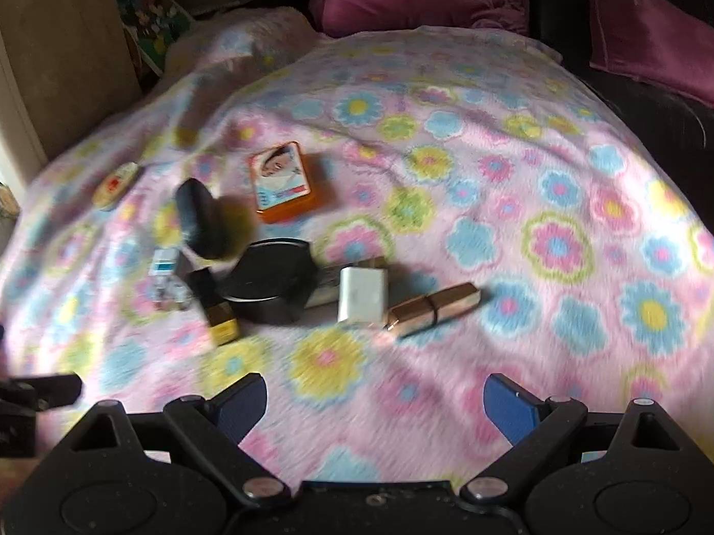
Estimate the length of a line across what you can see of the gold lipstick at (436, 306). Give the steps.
Actual span ≈ 7.5 cm
Edge pixels: (385, 325), (479, 291)
Apparent span = √((479 - 385)² + (325 - 291)²) = 100 px
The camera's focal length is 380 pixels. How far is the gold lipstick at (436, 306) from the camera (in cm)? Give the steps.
Distance from the camera = focal length · actual span / apparent span = 380 · 7.5 / 100 = 28.5 cm
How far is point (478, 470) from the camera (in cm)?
19.2
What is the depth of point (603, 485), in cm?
5.2
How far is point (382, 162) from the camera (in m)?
0.39
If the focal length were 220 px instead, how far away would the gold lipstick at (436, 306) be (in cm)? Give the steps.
Distance from the camera = focal length · actual span / apparent span = 220 · 7.5 / 100 = 16.5 cm
